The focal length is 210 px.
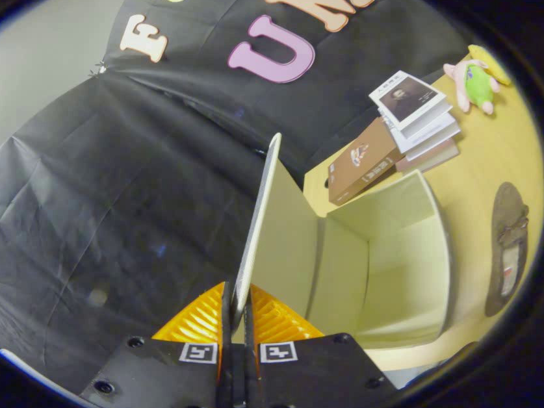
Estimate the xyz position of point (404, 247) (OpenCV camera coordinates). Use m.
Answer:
(0.275, 0.101, 0.368)

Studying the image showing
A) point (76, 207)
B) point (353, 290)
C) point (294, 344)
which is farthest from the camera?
point (76, 207)

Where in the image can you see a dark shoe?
(507, 245)

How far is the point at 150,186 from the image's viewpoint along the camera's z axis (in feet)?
2.27

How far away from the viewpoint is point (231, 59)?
0.71 metres

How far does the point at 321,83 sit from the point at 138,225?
944 mm

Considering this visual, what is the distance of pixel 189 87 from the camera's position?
83.8 centimetres

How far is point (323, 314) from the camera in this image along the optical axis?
0.28m

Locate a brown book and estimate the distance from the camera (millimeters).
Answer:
(361, 167), 562 millimeters

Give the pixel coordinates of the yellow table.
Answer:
[488, 155]

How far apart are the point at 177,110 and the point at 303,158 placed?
69.1 centimetres

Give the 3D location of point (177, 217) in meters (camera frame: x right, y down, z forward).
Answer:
(-0.337, 0.056, 0.714)

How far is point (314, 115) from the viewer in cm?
87.6

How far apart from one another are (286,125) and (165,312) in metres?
1.01

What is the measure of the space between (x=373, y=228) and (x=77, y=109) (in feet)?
4.08

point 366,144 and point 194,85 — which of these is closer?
point 366,144

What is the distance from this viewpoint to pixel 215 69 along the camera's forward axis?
29.78 inches

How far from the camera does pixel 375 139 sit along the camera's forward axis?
543 millimetres

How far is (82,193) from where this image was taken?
512 millimetres

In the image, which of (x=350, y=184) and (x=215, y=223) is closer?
(x=350, y=184)

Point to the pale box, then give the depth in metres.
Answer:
(403,221), 0.378 metres
